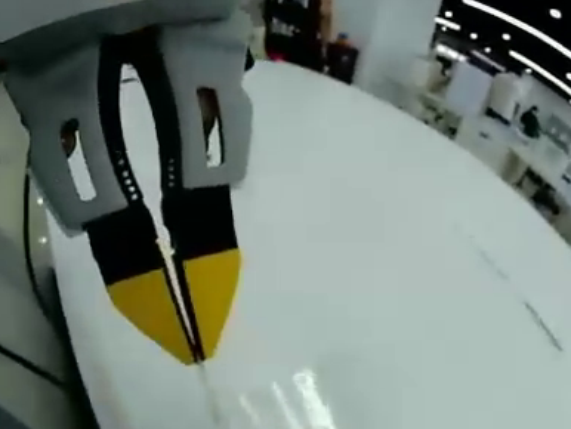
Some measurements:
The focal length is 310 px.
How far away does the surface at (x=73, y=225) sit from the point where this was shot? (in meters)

Maybe 0.089 meters.

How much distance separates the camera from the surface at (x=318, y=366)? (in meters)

The surface at (x=318, y=366) sits about 0.247 meters away.

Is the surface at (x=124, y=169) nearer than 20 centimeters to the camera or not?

Yes

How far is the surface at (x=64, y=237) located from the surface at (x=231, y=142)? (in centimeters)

Somewhere around 30.9 centimeters.

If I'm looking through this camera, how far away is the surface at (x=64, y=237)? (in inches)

The surface at (x=64, y=237) sits about 11.9 inches away.

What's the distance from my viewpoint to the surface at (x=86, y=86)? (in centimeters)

Somewhere near 8.2 centimeters.

